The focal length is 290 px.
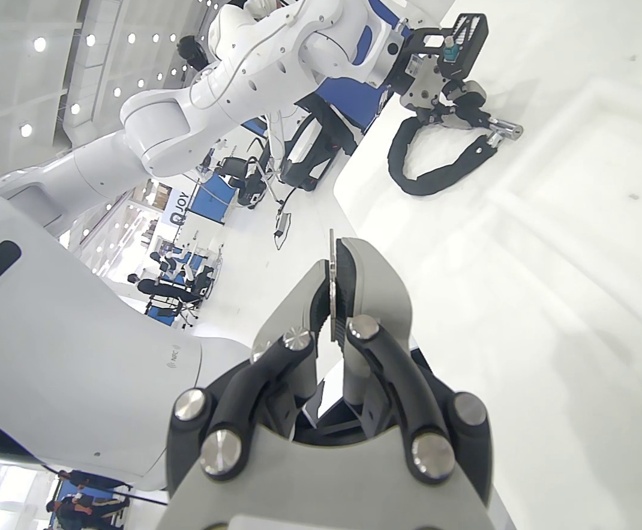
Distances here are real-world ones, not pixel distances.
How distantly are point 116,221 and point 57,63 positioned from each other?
243.0 cm

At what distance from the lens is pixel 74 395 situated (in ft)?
1.030

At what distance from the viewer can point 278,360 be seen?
0.256 feet

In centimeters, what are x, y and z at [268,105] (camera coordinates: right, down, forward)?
(-7.6, -24.2, 43.2)

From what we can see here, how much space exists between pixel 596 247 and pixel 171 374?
1.632ft

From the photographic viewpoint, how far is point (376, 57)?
375 millimetres

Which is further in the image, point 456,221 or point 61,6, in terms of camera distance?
point 61,6

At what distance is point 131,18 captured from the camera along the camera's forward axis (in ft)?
13.721

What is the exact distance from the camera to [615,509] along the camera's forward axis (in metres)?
0.186

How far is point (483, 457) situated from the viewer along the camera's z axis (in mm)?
61

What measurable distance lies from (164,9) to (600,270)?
699.5 centimetres

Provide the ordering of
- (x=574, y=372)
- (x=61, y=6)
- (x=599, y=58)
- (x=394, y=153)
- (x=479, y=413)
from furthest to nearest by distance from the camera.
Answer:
(x=61, y=6) → (x=394, y=153) → (x=599, y=58) → (x=574, y=372) → (x=479, y=413)

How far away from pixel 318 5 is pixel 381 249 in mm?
364

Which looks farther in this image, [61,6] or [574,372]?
[61,6]

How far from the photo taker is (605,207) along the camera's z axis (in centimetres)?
26.0

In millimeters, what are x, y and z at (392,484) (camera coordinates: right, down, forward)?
(14, 43, 56)

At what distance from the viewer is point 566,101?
334 mm

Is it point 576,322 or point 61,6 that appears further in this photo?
point 61,6

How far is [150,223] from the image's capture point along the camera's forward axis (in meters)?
5.178

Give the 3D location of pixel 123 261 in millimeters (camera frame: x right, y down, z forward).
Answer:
(-3324, -43, 4809)

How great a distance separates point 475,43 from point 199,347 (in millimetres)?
531

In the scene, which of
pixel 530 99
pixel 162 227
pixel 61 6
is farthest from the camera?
pixel 162 227

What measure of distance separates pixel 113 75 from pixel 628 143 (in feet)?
20.820
